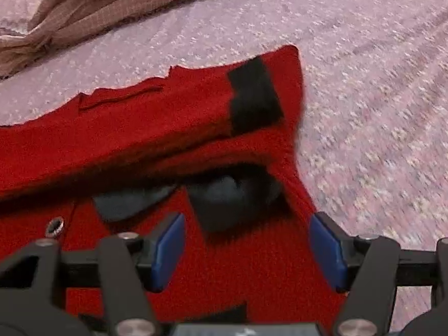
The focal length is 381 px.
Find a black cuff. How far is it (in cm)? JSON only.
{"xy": [254, 100], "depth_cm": 29.9}
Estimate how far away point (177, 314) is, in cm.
20.6
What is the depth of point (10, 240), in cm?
28.2
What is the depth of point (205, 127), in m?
0.30
